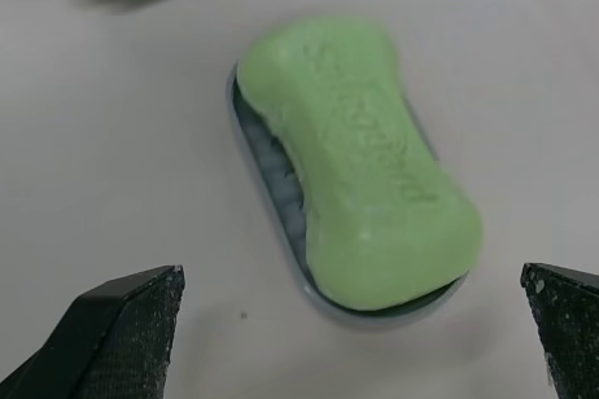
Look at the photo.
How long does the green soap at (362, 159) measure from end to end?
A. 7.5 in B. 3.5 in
B. 3.5 in

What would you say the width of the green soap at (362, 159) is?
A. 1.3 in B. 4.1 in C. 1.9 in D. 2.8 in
C. 1.9 in

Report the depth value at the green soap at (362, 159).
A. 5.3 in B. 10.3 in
A. 5.3 in

